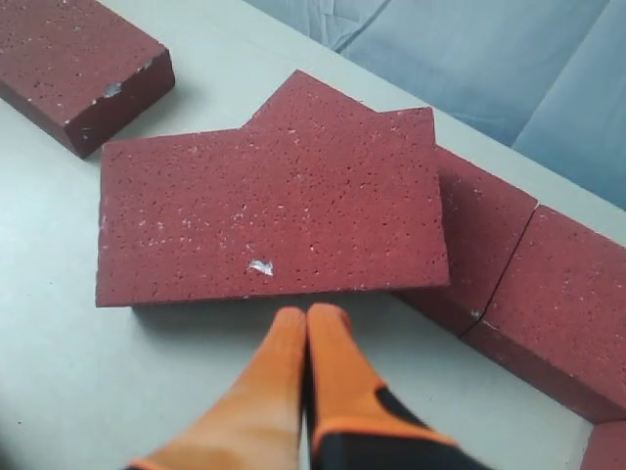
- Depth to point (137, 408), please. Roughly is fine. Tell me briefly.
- Roughly 34 centimeters.
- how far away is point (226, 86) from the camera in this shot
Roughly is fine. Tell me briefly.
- Somewhere near 49 centimeters.
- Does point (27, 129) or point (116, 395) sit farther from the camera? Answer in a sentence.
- Point (27, 129) is deeper.
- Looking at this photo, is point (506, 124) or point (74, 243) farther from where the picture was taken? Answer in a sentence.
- Point (506, 124) is the farther one.
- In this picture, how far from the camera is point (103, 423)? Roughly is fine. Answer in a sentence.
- That's 34 centimeters.
